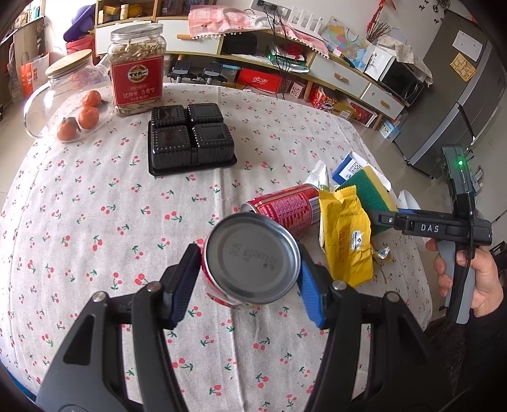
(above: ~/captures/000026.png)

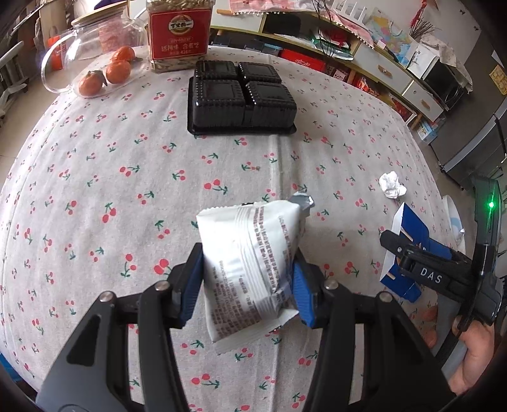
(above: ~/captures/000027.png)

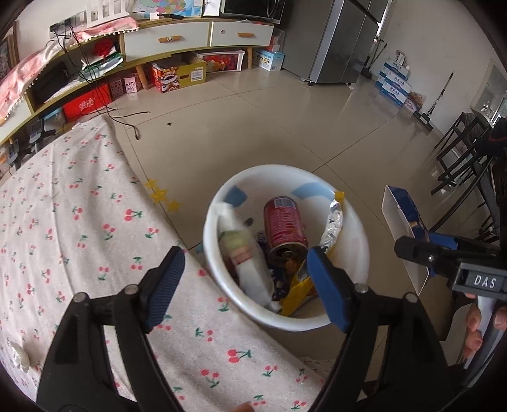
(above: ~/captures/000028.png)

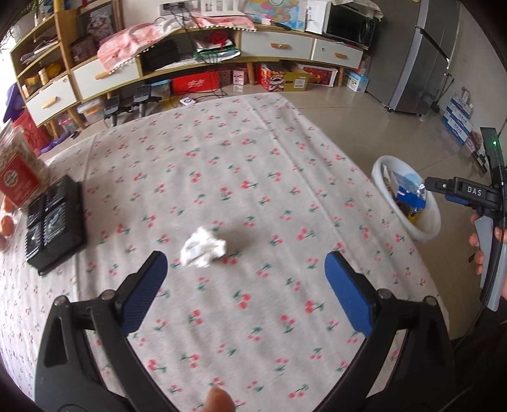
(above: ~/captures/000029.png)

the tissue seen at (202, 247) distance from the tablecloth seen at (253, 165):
5.0 in
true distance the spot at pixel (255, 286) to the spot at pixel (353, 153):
32.2 in
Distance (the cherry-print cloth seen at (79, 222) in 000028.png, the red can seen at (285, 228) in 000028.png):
8.8 in
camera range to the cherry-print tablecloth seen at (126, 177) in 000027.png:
5.6 in
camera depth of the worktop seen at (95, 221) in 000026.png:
6.5 in
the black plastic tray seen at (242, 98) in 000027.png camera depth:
6.4 in
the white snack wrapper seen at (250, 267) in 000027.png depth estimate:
3.6 in
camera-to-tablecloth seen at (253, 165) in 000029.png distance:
9.6 in
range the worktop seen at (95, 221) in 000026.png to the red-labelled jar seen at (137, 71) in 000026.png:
8.5 in
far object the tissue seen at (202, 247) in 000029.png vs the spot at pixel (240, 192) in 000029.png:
The spot at pixel (240, 192) in 000029.png
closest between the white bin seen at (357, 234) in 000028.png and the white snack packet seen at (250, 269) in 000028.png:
The white snack packet
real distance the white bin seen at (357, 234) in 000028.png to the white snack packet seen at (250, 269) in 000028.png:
5.6 in
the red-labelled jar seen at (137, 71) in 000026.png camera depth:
8.2 in
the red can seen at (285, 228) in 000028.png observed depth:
8.7 in
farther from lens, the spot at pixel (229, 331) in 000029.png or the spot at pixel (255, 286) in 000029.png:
The spot at pixel (255, 286) in 000029.png
